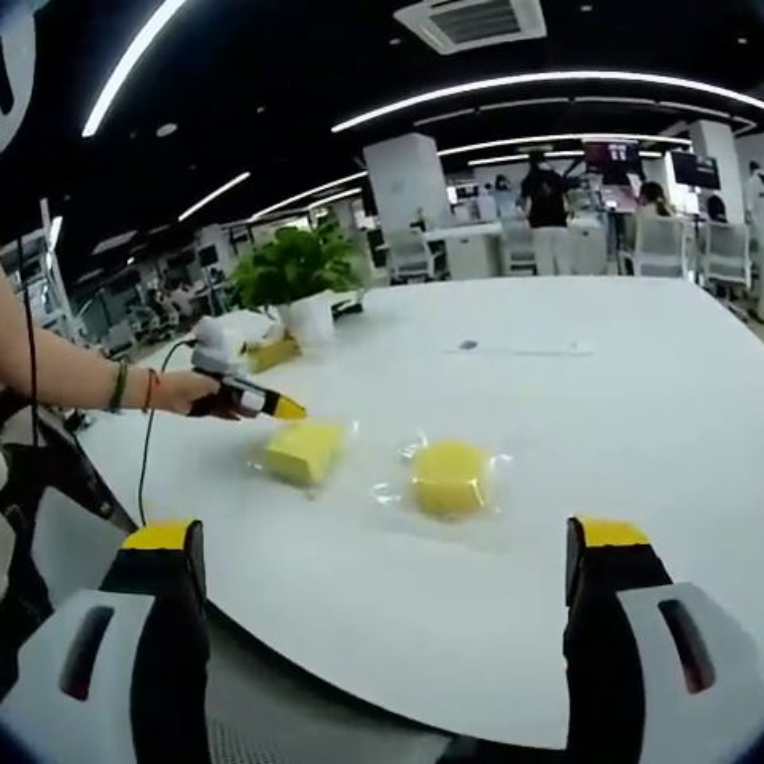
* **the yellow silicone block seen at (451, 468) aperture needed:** 7 cm
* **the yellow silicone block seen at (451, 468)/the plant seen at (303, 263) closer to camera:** the yellow silicone block
